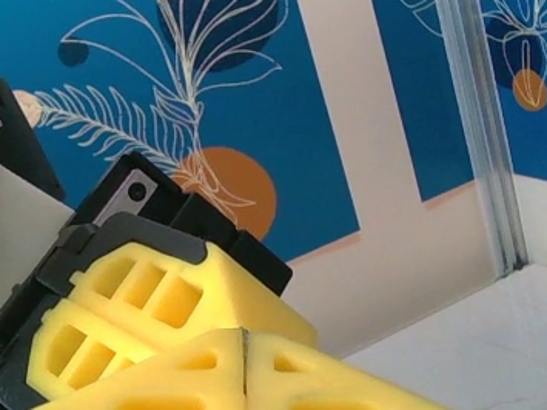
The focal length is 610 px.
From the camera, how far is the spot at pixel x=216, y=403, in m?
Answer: Roughly 0.072 m from the viewpoint.
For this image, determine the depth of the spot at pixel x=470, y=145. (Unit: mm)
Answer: The spot at pixel x=470, y=145 sits about 920 mm away.
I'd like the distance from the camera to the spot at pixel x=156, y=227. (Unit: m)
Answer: The depth is 0.143 m.
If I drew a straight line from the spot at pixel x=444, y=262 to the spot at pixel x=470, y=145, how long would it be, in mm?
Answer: Close to 182 mm.
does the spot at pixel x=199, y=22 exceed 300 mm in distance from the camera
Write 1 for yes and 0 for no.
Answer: 1
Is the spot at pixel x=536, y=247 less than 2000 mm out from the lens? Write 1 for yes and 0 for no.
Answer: 1
